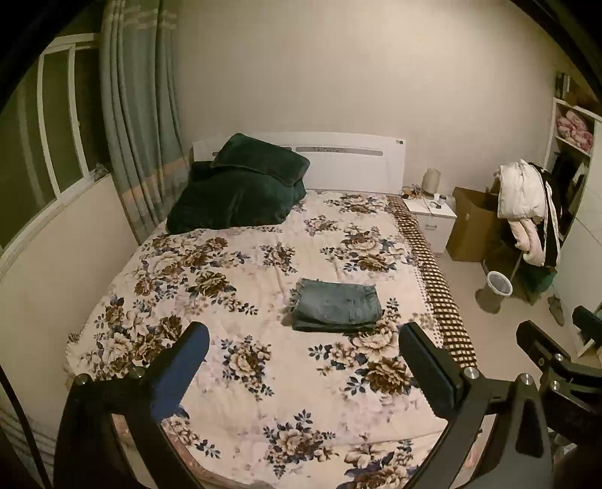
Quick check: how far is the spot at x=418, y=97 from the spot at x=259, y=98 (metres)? About 1.35 m
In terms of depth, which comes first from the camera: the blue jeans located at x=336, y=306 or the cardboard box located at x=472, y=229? The blue jeans
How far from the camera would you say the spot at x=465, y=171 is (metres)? About 1.73 m
